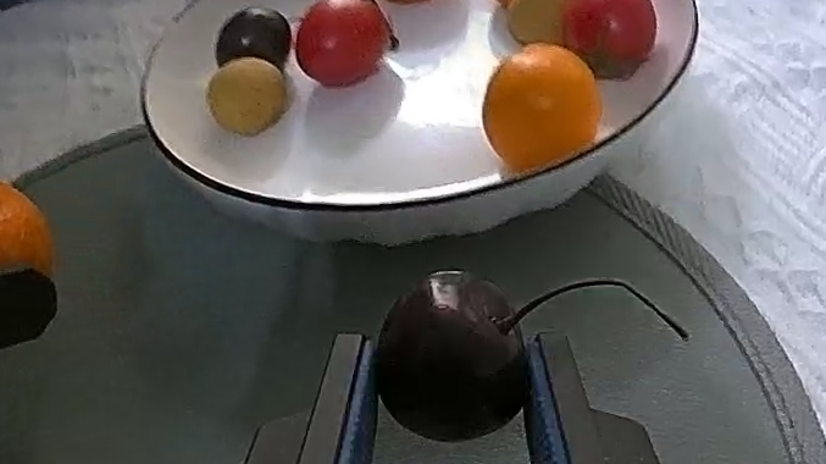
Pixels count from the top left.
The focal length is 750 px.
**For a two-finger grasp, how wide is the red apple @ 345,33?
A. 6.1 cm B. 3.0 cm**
B.

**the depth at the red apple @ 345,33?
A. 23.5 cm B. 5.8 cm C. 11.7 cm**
A.

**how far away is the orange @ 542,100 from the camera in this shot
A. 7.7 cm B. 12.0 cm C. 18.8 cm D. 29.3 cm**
C.

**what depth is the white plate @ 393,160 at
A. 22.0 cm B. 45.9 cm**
A.

